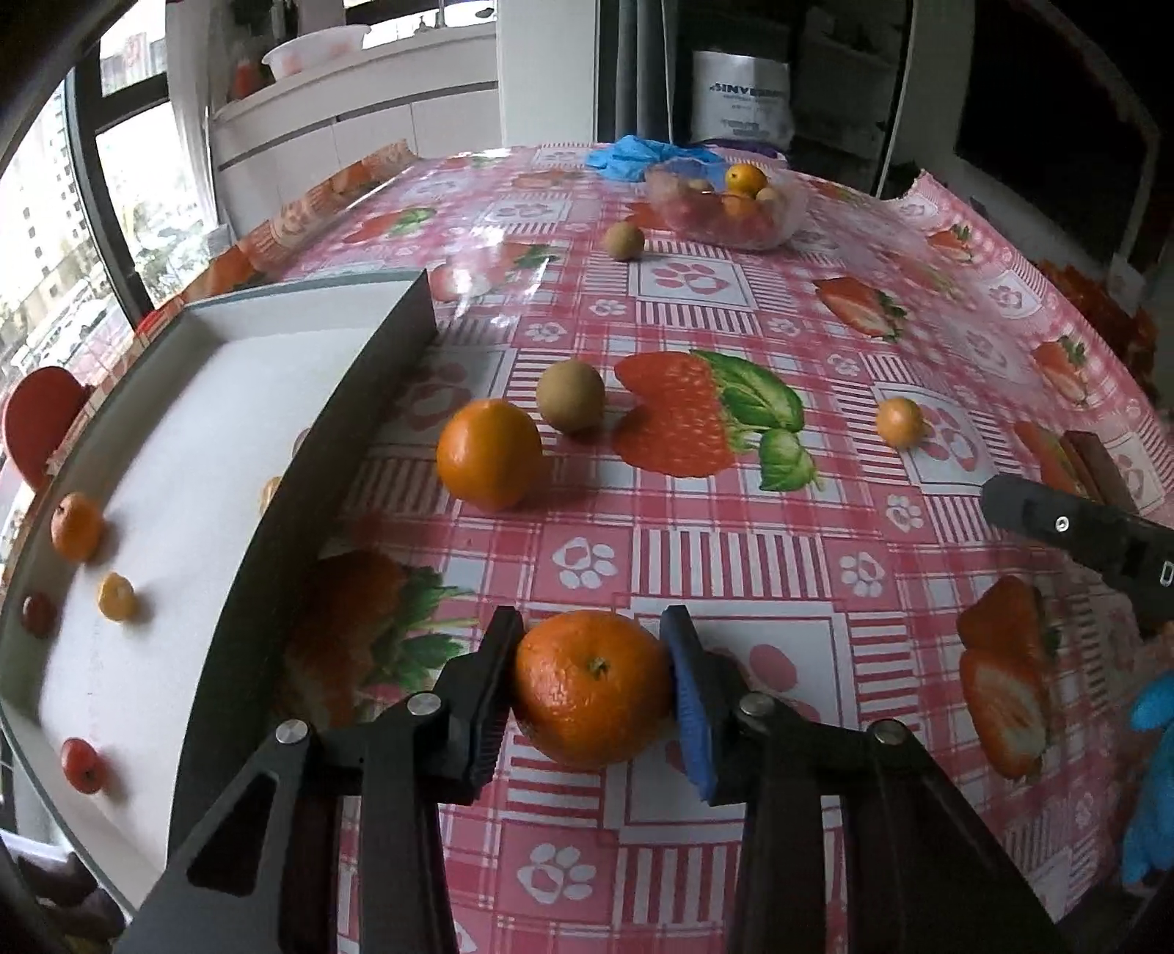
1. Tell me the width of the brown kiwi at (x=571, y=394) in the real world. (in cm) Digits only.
2.6
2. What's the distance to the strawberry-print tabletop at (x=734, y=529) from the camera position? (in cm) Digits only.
15.0
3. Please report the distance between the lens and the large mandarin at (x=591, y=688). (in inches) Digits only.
3.4
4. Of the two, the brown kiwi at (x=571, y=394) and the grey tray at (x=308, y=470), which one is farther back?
brown kiwi
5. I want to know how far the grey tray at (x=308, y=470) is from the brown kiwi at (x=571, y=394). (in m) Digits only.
0.095
